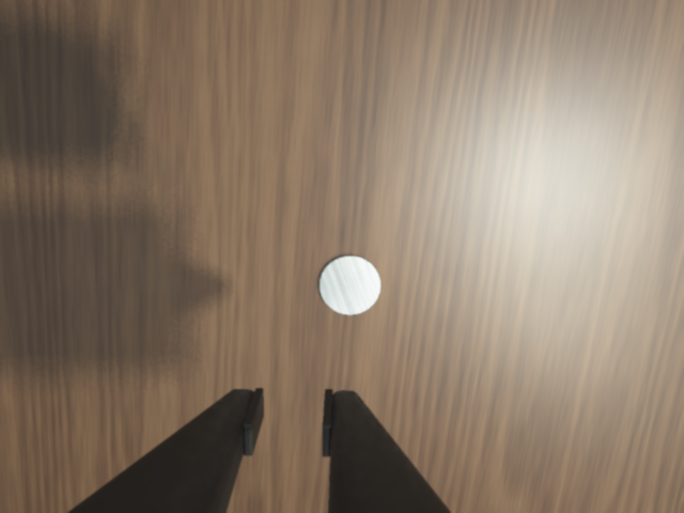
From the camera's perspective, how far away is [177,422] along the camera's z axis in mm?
211

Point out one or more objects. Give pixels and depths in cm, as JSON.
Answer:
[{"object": "coin", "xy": [350, 284], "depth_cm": 19.5}]

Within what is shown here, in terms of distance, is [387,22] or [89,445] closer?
[387,22]

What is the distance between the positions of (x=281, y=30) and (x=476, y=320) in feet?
0.445

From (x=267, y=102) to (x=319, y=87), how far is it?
20 millimetres

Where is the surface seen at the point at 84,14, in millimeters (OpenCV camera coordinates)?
(-93, -88, 176)

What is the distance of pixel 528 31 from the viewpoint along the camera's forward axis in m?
0.176

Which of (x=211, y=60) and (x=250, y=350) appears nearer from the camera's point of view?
(x=211, y=60)

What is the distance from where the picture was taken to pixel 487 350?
203 millimetres

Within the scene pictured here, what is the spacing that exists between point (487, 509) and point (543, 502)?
0.082 ft

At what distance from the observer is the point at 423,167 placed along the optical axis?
18.7 cm

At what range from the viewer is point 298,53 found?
178mm

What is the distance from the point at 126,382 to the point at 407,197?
0.142m

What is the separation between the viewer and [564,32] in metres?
0.176

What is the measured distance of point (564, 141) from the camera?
0.605ft

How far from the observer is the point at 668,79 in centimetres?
17.9

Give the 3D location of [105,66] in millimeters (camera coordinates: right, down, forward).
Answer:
(-88, -70, 180)
